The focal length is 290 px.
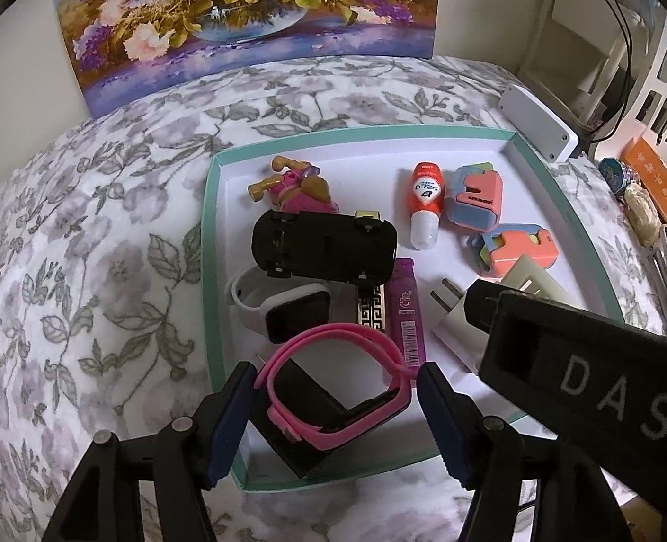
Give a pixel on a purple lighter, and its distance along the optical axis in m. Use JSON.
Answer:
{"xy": [407, 312], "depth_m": 0.165}

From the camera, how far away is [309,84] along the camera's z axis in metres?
0.31

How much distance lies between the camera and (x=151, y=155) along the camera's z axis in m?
0.26

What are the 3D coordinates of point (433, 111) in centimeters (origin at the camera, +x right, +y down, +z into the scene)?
(11.5, -18.7, 28.7)

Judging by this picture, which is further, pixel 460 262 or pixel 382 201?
pixel 382 201

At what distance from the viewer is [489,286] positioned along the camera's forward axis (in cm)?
10.1

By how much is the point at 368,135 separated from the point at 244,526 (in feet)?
0.98

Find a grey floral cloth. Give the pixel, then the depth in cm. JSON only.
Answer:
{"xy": [99, 250], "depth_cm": 20.5}

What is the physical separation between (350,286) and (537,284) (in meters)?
0.11

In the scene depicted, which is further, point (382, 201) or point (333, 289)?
point (382, 201)

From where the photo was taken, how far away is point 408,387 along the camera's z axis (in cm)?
11.0

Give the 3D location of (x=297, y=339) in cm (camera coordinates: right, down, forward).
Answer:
(-1.5, 2.8, 11.7)

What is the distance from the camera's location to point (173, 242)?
0.21 meters

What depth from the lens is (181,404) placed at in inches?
5.97

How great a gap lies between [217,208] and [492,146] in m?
0.27

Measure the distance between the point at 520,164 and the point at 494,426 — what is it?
277 mm

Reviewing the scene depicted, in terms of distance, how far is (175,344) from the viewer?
17.0 centimetres

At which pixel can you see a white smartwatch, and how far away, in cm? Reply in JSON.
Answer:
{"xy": [279, 309], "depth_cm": 14.2}

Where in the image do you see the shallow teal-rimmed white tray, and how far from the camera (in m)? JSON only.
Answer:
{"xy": [213, 270], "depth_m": 0.172}

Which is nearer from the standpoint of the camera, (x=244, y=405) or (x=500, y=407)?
(x=244, y=405)

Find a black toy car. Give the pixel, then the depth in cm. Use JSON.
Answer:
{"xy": [323, 245], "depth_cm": 14.5}

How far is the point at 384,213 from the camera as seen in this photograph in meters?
0.21

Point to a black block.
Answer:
(301, 413)
